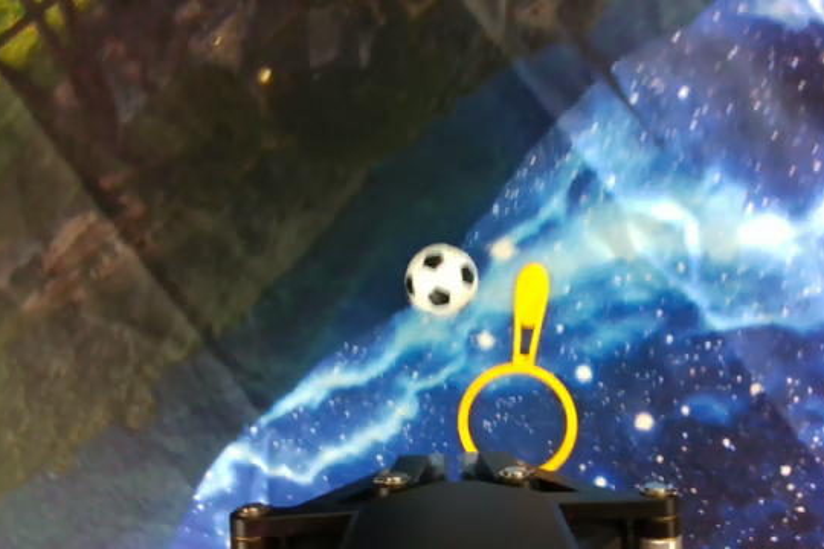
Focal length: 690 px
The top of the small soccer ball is 31 millimetres above the table.
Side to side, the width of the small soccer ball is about 34 millimetres.
